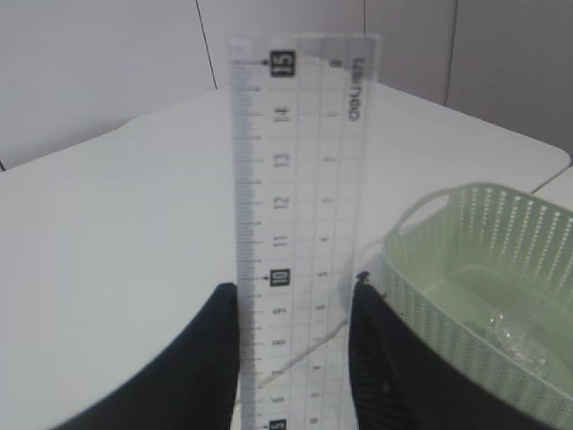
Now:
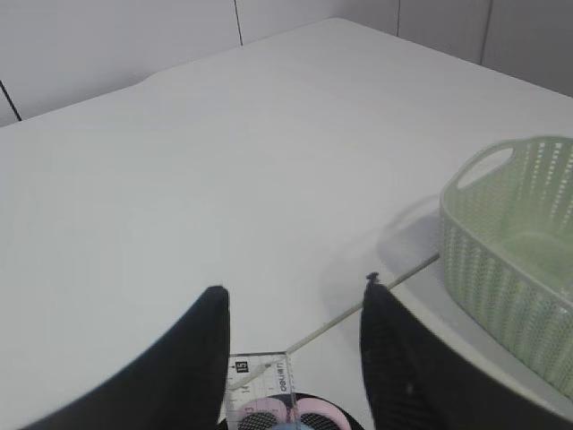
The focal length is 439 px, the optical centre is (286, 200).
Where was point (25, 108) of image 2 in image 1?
[7, 158]
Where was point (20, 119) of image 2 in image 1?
[4, 169]
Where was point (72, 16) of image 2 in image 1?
[52, 70]
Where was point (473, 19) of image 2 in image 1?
[436, 50]
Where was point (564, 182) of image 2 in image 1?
[498, 221]
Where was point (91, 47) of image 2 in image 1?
[71, 98]
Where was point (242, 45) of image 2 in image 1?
[216, 88]
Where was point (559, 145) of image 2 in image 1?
[489, 190]
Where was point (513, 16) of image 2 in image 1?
[473, 47]
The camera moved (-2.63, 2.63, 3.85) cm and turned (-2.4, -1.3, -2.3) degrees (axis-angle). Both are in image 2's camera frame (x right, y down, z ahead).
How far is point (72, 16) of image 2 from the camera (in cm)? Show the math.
Match in image 1: (52, 70)
Lens distortion: small
Without the rotation = (52, 70) rotated by (2.4, 1.3, 2.3) degrees = (67, 42)
Shift in y = 42 − 16 = 26 px
Pixels from centre = 42 − 200 = -158 px
Depth = (focal length × move down − pixels from centre × move ahead) ÷ shift = (439 × 2.63 − (-158) × 3.85) ÷ 26 = (1154.57 − (-608.3)) ÷ 26 = 1762.87 ÷ 26 = 67.8 cm
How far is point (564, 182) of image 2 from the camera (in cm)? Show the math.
Match in image 1: (498, 221)
Lens distortion: small
Without the rotation = (498, 221) rotated by (2.4, 1.3, 2.3) degrees = (509, 212)
Shift in x = 509 − 564 = -55 px
Pixels from centre = 509 − 286 = 223 px
Depth = (focal length × move right − pixels from centre × move ahead) ÷ shift = (439 × (-2.63) − 223 × 3.85) ÷ (-55) = (-1154.57 − 858.55) ÷ (-55) = -2013.12 ÷ (-55) = 36.6 cm
